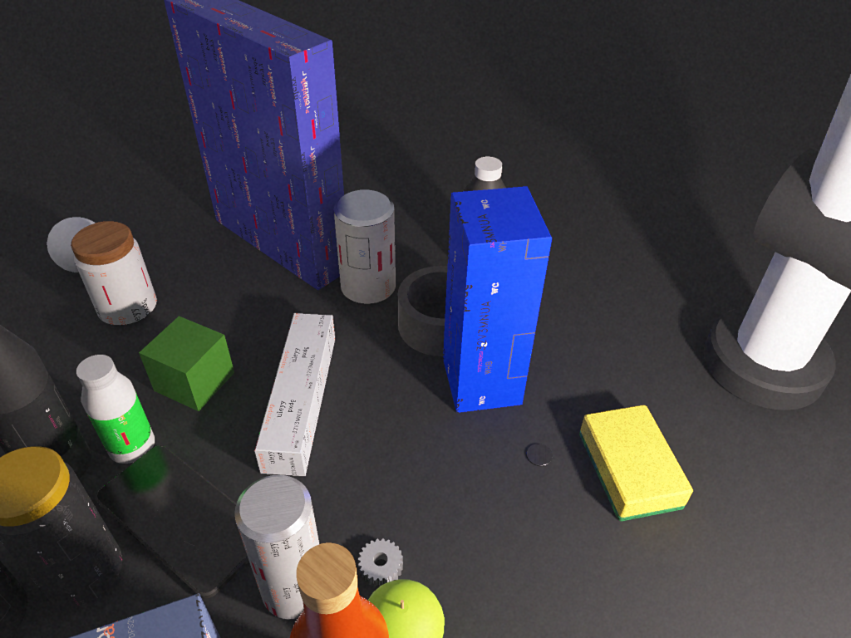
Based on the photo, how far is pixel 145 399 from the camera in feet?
2.371

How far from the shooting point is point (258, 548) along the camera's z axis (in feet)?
1.578

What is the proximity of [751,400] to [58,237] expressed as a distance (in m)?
0.791

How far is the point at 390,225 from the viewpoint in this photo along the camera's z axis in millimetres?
766

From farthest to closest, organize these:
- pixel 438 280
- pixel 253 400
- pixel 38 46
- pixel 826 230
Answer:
pixel 38 46 → pixel 438 280 → pixel 253 400 → pixel 826 230

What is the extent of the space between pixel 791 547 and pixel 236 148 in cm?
69.3

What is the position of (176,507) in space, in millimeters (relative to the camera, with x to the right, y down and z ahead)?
(-222, 168, 626)

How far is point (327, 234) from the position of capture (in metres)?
0.807

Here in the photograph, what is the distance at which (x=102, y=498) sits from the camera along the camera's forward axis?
24.86 inches

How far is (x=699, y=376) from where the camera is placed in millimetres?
757

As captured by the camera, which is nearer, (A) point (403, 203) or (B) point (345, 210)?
(B) point (345, 210)

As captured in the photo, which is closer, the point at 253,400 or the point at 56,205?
the point at 253,400

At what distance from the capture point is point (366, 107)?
1172mm

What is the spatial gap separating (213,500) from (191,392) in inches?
4.59

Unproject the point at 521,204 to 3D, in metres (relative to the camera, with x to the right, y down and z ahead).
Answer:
(0.083, -0.099, 0.605)

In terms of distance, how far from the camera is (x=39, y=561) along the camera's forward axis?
0.509m

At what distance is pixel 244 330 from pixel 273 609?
33.7 centimetres
